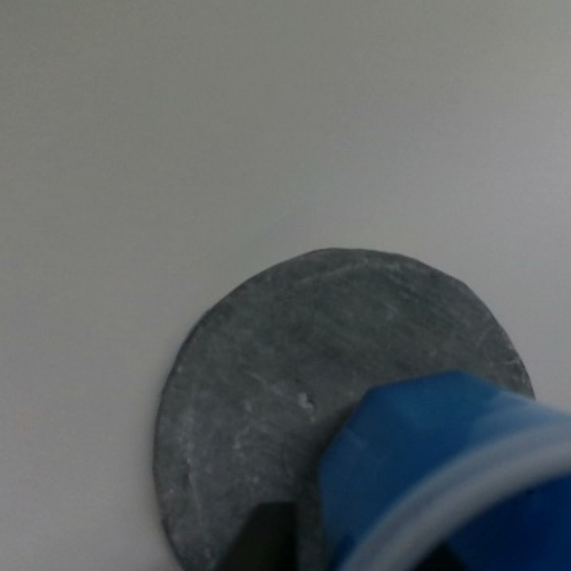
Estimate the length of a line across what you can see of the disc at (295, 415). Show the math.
Actual size ≈ 9.2 cm
Opposite edges: (162, 526), (459, 280)
Apparent size = √((459 - 162)² + (526 - 280)²) = 386 px
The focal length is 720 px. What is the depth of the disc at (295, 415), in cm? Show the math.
Depth = focal length × actual size / apparent size = 720 × 9.2 / 386 = 17.2 cm
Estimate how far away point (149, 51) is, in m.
0.16
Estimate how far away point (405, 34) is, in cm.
18.3
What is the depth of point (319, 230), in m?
0.17
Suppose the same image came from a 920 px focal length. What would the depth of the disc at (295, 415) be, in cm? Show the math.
Depth = focal length × actual size / apparent size = 920 × 9.2 / 386 = 21.9 cm
